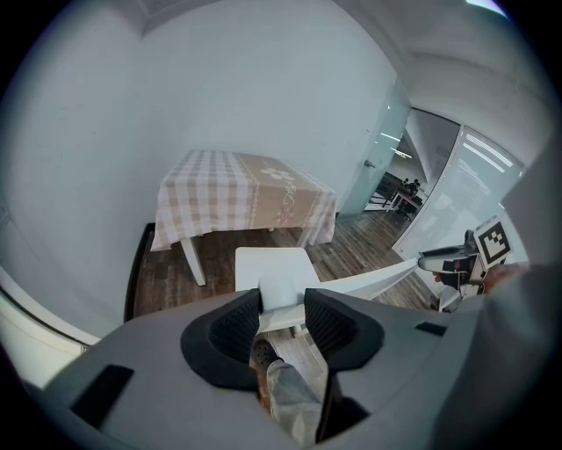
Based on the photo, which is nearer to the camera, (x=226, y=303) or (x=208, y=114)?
(x=226, y=303)

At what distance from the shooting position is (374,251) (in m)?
1.696

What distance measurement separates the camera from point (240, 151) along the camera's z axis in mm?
932

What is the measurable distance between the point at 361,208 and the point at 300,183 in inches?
80.98

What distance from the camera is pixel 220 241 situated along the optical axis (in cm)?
114.7

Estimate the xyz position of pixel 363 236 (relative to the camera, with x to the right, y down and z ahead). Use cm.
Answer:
(128.5, 19.7, 192.6)

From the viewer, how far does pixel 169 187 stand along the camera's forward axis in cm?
34.6

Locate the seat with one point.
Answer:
(269, 264)

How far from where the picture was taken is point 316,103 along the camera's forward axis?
910 millimetres

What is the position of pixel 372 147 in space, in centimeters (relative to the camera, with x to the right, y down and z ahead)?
(118.1, -101.6, 139.5)

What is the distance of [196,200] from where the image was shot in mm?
419

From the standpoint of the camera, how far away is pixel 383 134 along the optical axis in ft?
4.378

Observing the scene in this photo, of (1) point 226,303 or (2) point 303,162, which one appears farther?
(2) point 303,162

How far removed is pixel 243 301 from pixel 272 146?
1.183 meters

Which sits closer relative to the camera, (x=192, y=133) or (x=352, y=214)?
(x=192, y=133)

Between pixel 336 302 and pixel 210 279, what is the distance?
1.016 m

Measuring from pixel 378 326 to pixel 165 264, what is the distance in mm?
1228

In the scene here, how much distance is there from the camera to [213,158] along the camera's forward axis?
63.7cm
